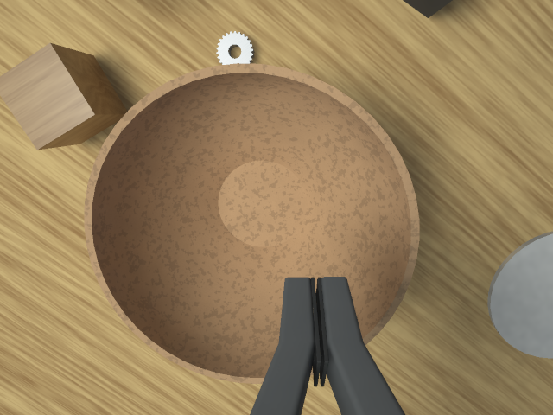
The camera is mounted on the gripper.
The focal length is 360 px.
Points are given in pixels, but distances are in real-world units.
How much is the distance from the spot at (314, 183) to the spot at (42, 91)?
0.17m
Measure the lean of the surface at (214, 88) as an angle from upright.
19 degrees
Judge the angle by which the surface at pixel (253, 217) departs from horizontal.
0 degrees
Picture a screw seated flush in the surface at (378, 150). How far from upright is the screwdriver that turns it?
77 degrees
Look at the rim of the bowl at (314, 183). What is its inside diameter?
0.16m
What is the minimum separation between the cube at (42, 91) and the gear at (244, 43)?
0.07m
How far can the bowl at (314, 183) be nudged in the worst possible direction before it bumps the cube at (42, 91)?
0.04m
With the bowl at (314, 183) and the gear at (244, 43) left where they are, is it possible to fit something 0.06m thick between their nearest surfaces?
no
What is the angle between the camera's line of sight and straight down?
15 degrees
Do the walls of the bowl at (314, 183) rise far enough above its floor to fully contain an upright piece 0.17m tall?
no
